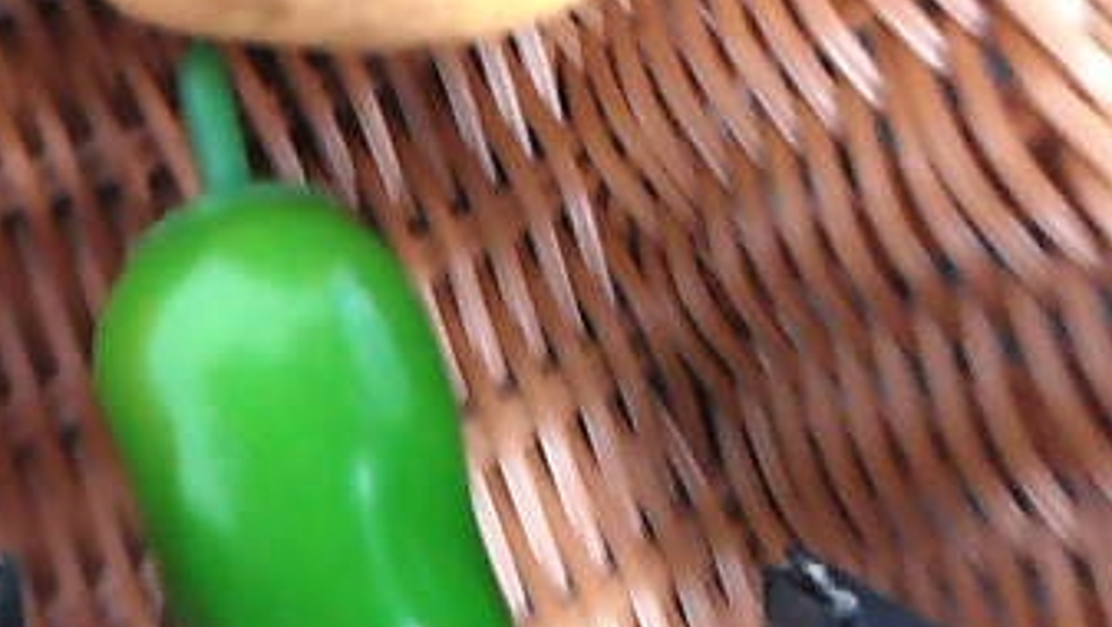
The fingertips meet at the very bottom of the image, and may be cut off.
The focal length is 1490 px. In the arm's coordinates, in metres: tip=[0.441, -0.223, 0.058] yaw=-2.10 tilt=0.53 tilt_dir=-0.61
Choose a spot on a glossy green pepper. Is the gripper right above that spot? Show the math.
Glossy green pepper: pixel (328, 615)
Where the gripper would land: (399, 604)
Error right in the image: about -0.006 m
Error up in the image: about -0.001 m
Image right, in the arm's axes = (cos(yaw), sin(yaw)) = (cos(-2.10), sin(-2.10)) = (-0.505, -0.863)
Image up, in the arm's axes = (-sin(yaw), cos(yaw)) = (0.863, -0.505)
Move = error right * image right + error up * image up = -0.006 * (-0.505, -0.863) + (-0.001) * (0.863, -0.505) = (0.002, 0.006) m
New position = tip + move = (0.441, -0.223) + (0.002, 0.006) = (0.443, -0.217) m
Length of the move = sqrt(0.002^2 + 0.006^2) = 0.006 m
Lined up (within 0.02 m)? 0.006 < 0.02, so yes
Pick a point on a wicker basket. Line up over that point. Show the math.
Wicker basket: pixel (872, 338)
Where the gripper would land: (399, 604)
Error right in the image: about 0.047 m
Error up in the image: about 0.024 m
Image right, in the arm's axes = (cos(yaw), sin(yaw)) = (cos(-2.10), sin(-2.10)) = (-0.505, -0.863)
Image up, in the arm's axes = (-sin(yaw), cos(yaw)) = (0.863, -0.505)
Move = error right * image right + error up * image up = 0.047 * (-0.505, -0.863) + 0.024 * (0.863, -0.505) = (-0.003, -0.053) m
New position = tip + move = (0.441, -0.223) + (-0.003, -0.053) = (0.438, -0.276) m
Length of the move = sqrt((-0.003)^2 + (-0.053)^2) = 0.053 m
Lined up before moving (within 0.02 m)? 0.053 >= 0.02, so no
